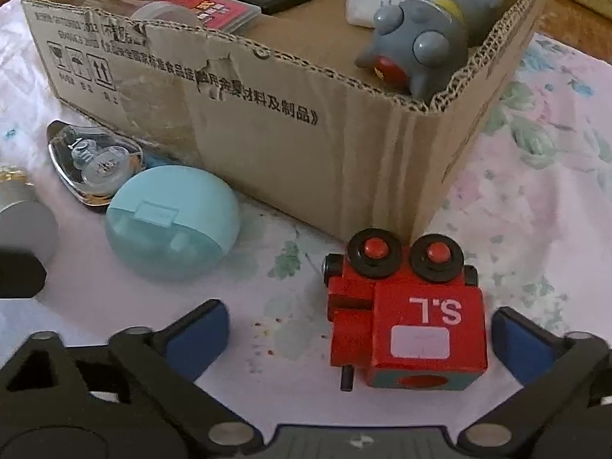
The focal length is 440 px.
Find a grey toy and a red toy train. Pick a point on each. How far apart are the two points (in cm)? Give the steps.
Grey toy: pixel (422, 39), depth ≈ 18.8 cm
Red toy train: pixel (406, 313), depth ≈ 12.9 cm
Difference across the image ≈ 11.0 cm
Depth difference = 18.8 - 12.9 = 5.9 cm
Distance = sqrt(difference across the image^2 + depth difference^2) = sqrt(11.0^2 + 5.9^2) = 12.5 cm
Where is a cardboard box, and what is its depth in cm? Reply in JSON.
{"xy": [273, 107], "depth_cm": 13.4}
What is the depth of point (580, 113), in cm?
25.0
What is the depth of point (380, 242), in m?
0.142
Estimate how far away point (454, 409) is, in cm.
13.5
